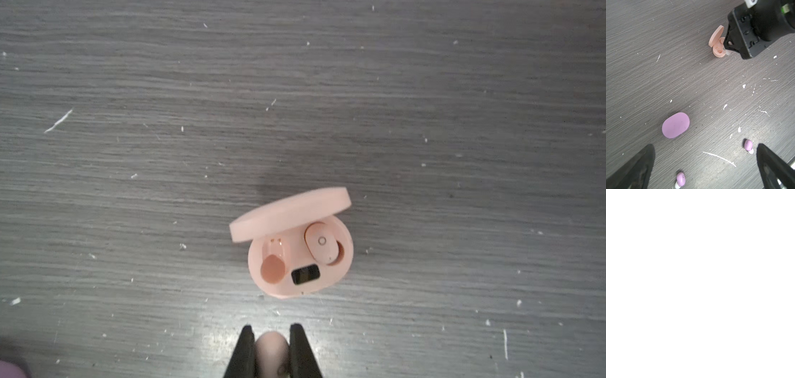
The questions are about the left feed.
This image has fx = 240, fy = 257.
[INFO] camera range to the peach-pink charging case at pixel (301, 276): 13.2 cm
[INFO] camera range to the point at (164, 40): 14.9 cm
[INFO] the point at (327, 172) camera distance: 15.4 cm
